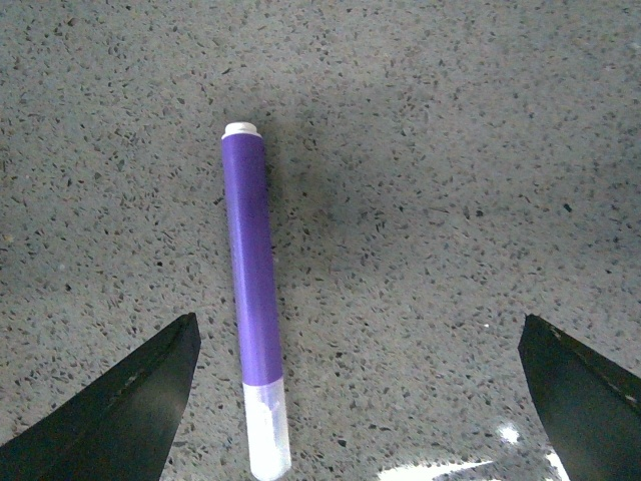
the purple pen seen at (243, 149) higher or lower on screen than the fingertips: higher
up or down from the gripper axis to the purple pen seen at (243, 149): up
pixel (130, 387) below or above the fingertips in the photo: below
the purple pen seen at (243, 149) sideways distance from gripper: left: 3.7 centimeters
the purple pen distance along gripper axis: 7.0 centimeters
